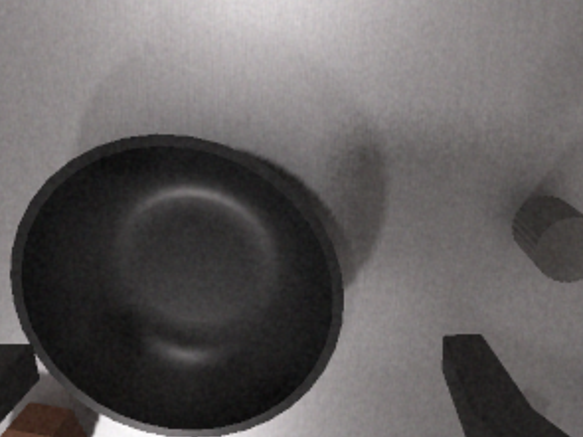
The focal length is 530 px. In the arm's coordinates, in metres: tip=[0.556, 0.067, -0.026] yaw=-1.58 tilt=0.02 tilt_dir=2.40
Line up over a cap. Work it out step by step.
Cap: at (560, 240)
Where the gripper would land: (264, 275)
Offset right in the picture ≈ 0.082 m
Offset up in the picture ≈ 0.016 m
Picture right, in the arm's axes = (cos(yaw), sin(yaw)) = (cos(-1.58), sin(-1.58)) = (-0.009, -1.000)
Picture up, in the arm's axes = (-sin(yaw), cos(yaw)) = (1.000, -0.009)
Move = offset right × picture right + offset up × picture up = 0.082 × (-0.009, -1.000) + 0.016 × (1.000, -0.009) = (0.015, -0.082) m
Target = tip + move = (0.556, 0.067) + (0.015, -0.082) = (0.571, -0.015) m
Length of the move = √(0.015² + (-0.082)²) = 0.083 m
Lined up to begin with (within 0.02 m)? 0.083 ≥ 0.02, so no
